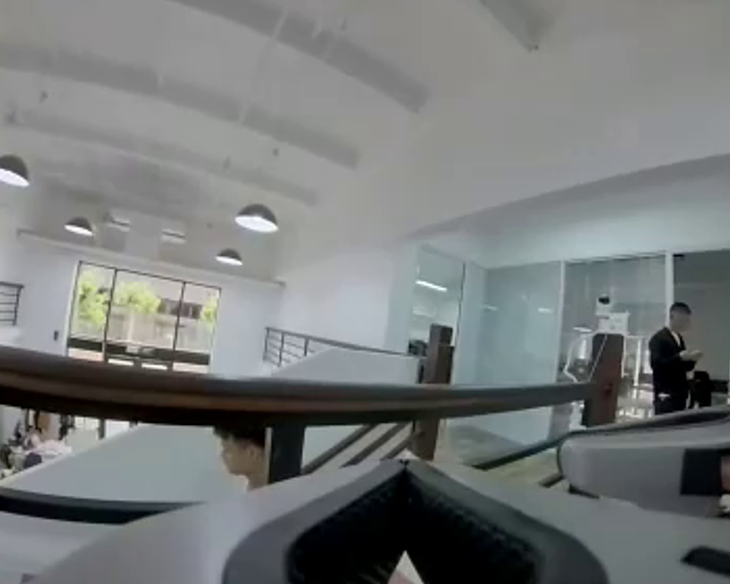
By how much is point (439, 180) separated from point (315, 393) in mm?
2654

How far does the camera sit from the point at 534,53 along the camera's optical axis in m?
1.984

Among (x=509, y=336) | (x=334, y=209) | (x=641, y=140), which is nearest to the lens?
(x=641, y=140)

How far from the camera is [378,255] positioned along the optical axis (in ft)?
12.629

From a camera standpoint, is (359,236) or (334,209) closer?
(359,236)

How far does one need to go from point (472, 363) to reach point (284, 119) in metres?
4.199

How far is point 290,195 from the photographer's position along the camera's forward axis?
5277mm

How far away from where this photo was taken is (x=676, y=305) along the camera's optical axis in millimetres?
2102

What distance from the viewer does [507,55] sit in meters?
2.274

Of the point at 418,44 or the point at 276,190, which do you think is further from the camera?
the point at 276,190

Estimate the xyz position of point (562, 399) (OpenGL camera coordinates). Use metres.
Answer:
(0.724, -0.395, -0.989)

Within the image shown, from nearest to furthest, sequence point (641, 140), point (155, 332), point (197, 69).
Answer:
point (641, 140), point (197, 69), point (155, 332)

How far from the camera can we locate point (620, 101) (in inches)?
54.07

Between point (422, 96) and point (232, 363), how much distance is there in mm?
5706

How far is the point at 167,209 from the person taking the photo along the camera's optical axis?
5.613 m

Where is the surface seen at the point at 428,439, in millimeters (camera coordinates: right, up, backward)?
(495, -1183, -2330)

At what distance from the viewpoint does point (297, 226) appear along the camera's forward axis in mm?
6132

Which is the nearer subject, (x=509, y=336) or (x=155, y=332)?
(x=509, y=336)

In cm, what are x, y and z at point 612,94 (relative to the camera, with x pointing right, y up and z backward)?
(146.3, 124.9, -142.4)

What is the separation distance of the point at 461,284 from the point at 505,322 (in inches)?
31.85

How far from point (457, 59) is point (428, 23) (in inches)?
18.10

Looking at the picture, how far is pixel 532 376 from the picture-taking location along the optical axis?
3544 mm

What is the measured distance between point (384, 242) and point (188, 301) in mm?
4698
